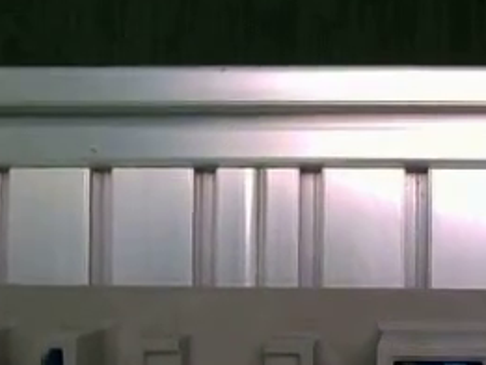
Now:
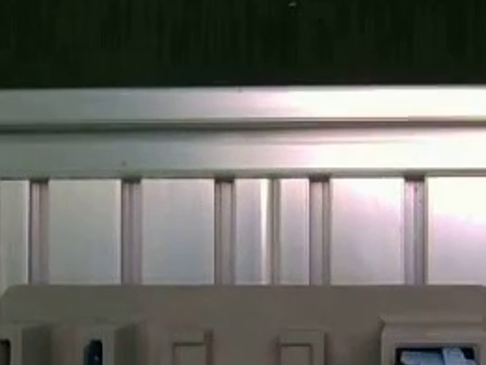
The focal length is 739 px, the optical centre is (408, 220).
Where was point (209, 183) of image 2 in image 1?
[188, 173]
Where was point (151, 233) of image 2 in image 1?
[123, 229]
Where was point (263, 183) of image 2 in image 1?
[248, 174]
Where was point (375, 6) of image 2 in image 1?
[376, 0]
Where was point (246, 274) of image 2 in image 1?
[228, 276]
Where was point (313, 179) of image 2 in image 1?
[304, 170]
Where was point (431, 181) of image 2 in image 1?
[435, 173]
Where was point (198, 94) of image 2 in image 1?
[176, 74]
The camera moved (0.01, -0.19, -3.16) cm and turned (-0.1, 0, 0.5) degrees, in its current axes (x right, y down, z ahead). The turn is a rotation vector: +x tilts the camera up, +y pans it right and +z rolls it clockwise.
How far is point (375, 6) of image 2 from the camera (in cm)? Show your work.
Same point in image 1: (376, 0)
Lens distortion: small
With the camera's turn undone = (376, 0) rotated by (0.1, 0, -0.5) degrees = (374, -1)
Disparity in y = -1 - 6 = -7 px, too small to triangulate
Estimated depth ~ 112.4 cm
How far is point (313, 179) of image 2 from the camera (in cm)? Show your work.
Same point in image 1: (304, 170)
Lens distortion: small
With the camera's turn undone = (304, 170) rotated by (0.1, 0, -0.5) degrees = (304, 170)
Disparity in x = 304 - 313 = -9 px, too small to triangulate
Estimated depth ~ 30.6 cm
